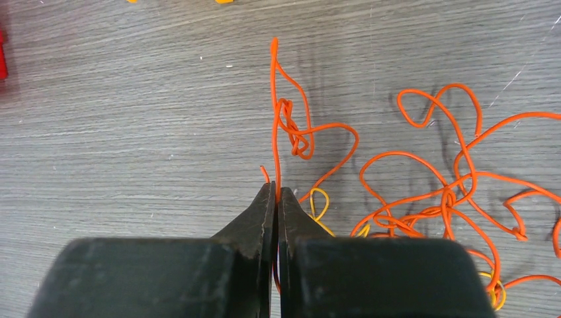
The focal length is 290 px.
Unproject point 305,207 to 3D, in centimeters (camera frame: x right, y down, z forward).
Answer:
(1.5, 2.9, 17.8)

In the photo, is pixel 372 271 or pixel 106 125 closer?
pixel 372 271

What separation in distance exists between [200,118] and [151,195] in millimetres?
72

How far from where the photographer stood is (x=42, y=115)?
0.238 meters

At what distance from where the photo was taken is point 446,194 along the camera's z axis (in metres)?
0.151

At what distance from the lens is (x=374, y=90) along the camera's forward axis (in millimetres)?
160

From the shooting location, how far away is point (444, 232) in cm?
15.5

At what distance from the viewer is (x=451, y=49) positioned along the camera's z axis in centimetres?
14.7

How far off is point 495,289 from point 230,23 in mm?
216

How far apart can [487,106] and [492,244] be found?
7.2cm

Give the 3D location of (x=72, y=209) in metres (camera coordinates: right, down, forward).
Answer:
(-0.176, 0.042, 0.238)

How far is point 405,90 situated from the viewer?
154 millimetres

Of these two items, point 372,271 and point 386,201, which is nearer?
point 372,271

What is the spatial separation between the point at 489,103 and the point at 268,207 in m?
0.126

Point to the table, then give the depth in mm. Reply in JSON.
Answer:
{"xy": [132, 99], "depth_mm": 209}

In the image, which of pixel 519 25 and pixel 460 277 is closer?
pixel 460 277

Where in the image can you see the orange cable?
(292,129)

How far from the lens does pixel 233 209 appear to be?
0.634 ft

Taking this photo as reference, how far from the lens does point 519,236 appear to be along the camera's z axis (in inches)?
5.69
